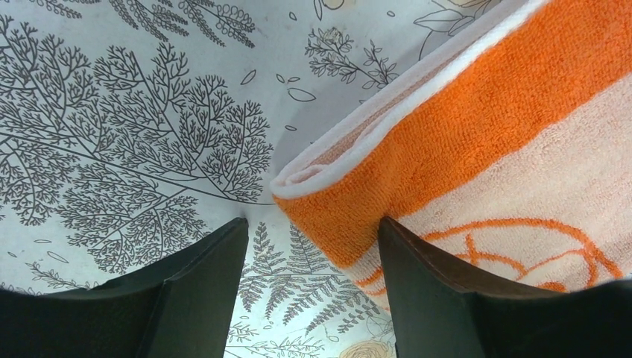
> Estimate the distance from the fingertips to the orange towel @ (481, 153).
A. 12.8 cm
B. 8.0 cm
B.
